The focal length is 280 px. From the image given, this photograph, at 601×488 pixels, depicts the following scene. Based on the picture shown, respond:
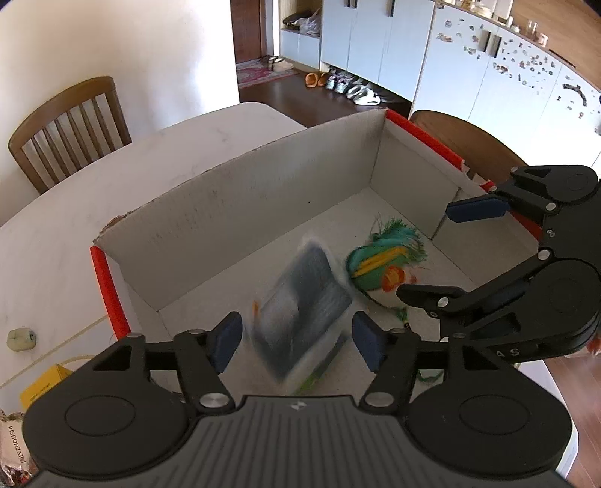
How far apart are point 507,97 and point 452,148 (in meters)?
1.28

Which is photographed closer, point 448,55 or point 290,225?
point 290,225

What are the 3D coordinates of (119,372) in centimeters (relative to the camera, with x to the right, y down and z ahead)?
(-5.1, 3.5, 6.3)

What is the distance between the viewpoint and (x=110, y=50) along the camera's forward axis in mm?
628

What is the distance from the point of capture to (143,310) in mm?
191

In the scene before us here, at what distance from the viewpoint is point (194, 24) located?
757 mm

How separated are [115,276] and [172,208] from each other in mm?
60

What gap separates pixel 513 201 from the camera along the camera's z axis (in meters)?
0.15

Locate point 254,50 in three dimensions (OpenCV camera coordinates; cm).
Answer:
(-45.8, -212.1, 239.6)

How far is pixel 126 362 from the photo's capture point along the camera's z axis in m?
0.08

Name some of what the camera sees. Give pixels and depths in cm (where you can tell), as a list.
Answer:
- counter (56, 240): 27.7 cm
- blurred grey-blue packet (304, 312)
- box (210, 225): 21.1 cm

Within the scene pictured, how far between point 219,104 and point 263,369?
1.23 metres

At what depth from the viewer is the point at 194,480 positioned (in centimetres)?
3.4

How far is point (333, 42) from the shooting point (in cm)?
182.4

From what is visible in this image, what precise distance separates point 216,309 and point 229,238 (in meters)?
0.06

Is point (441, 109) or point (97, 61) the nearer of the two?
point (97, 61)

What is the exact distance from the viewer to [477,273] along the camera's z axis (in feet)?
0.79

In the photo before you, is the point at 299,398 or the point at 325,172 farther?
the point at 325,172
